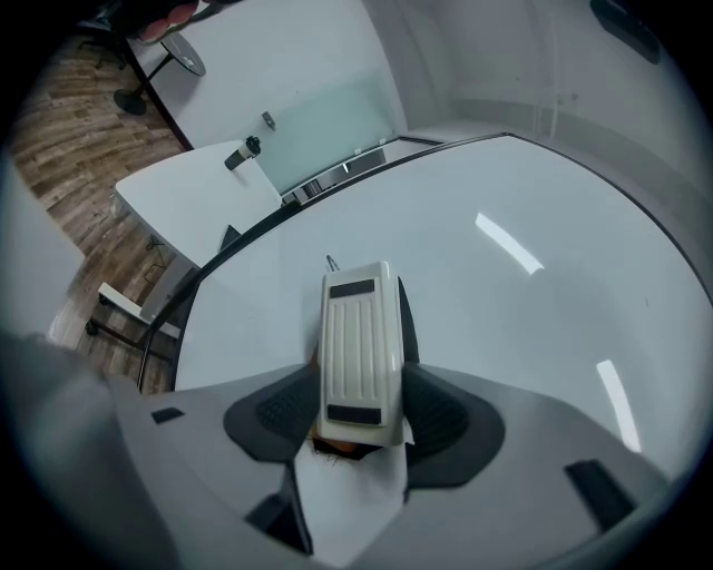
**Could you estimate how far the eraser @ <359, 335> is from the camera? Tell me briefly.**
In camera coordinates, the eraser @ <359, 335> has a depth of 94 mm.

**What's the 3D distance the surface at <259, 218> to the eraser @ <359, 335>? Tell me briefly.**
The direct distance between the surface at <259, 218> and the eraser @ <359, 335> works out to 975 mm.

**How far does the surface at <397, 344> lie from the point of view of this shot? Tell me briefly.**
From where the picture was taken, the surface at <397, 344> is about 90 mm away.

**If I'm looking through this camera, how far away is the surface at <426, 266>? Tell me briefly.**
The estimated depth of the surface at <426, 266> from the camera is 143 mm.

**I want to know how far the surface at <328, 149> is from the camera. Tell me briefly.**
The surface at <328, 149> has a depth from the camera of 1592 mm.

